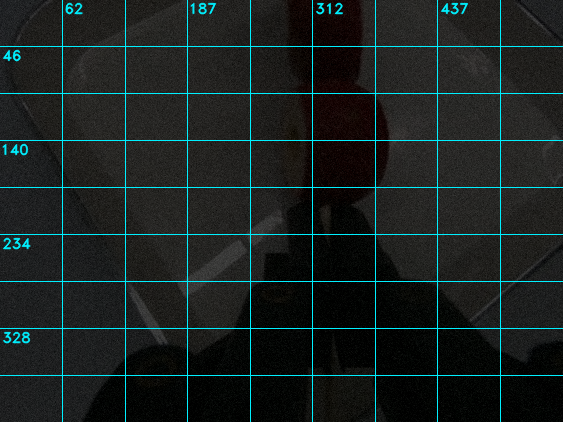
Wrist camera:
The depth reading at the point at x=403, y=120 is 131 mm.
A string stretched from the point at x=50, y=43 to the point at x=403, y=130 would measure 118 mm.
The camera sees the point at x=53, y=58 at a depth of 123 mm.
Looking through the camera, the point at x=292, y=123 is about 90 mm away.
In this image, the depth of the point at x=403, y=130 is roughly 129 mm.
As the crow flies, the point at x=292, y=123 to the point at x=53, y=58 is 88 mm.
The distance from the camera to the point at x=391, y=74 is 136 mm.
